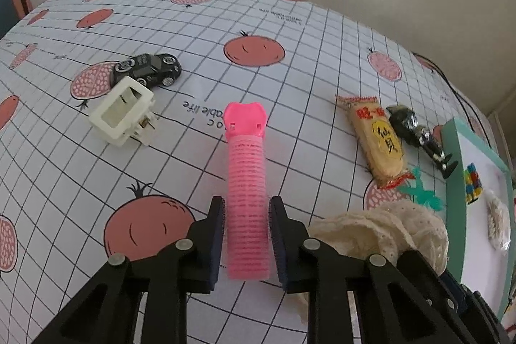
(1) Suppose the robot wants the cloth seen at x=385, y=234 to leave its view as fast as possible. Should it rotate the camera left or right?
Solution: left
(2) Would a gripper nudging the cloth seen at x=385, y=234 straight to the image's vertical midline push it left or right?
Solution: left
